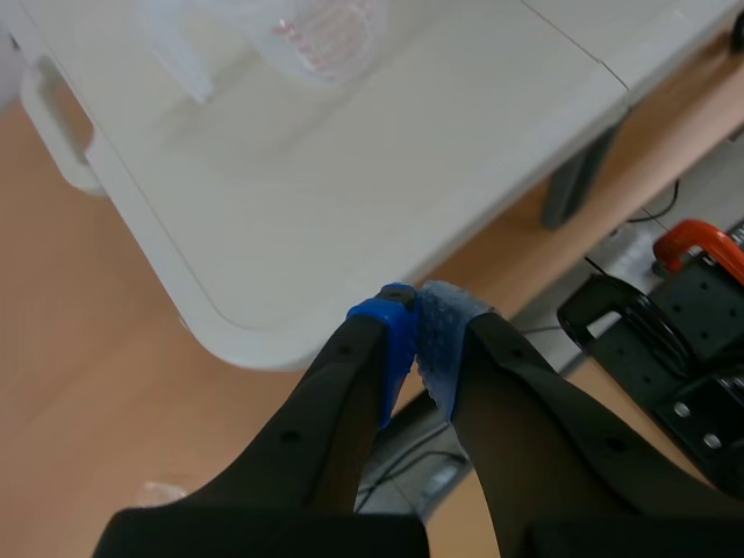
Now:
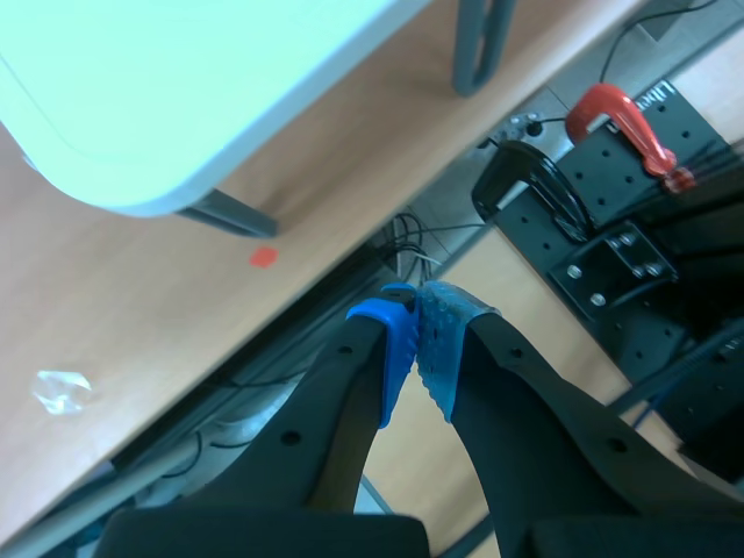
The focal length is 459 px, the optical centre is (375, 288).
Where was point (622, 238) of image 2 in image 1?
[734, 380]
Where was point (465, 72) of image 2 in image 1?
[555, 214]
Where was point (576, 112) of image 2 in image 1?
[667, 244]
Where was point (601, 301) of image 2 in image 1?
[716, 443]
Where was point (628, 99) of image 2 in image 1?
[722, 233]
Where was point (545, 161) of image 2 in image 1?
[639, 296]
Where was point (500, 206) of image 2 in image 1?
[593, 333]
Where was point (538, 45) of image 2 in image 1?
[622, 182]
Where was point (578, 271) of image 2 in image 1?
[686, 409]
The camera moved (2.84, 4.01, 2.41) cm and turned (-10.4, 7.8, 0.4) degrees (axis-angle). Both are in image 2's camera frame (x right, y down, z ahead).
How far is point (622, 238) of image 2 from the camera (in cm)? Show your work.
Same point in image 1: (734, 380)
Lens distortion: small
With the camera's turn undone = (734, 380) rotated by (10.4, -7.8, -0.4) degrees = (638, 289)
Parallax in y = 289 - 238 = 51 px
Pixels from centre = 289 - 288 = 1 px
Depth = (focal length * move down - pixels from centre * move ahead) / parallax = (459 * 4.01 - 1 * 2.41) / 51 = (1840.59 - 2.41) / 51 = 1838.18 / 51 = 36.0 cm
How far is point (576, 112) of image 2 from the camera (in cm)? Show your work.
Same point in image 1: (667, 244)
Lens distortion: small
With the camera's turn undone = (667, 244) rotated by (10.4, -7.8, -0.4) degrees = (593, 162)
Parallax in y = 162 - 112 = 50 px
Pixels from centre = 162 - 288 = -126 px
Depth = (focal length * move down - pixels from centre * move ahead) / parallax = (459 * 4.01 - (-126) * 2.41) / 50 = (1840.59 - (-303.66)) / 50 = 2144.25 / 50 = 42.9 cm
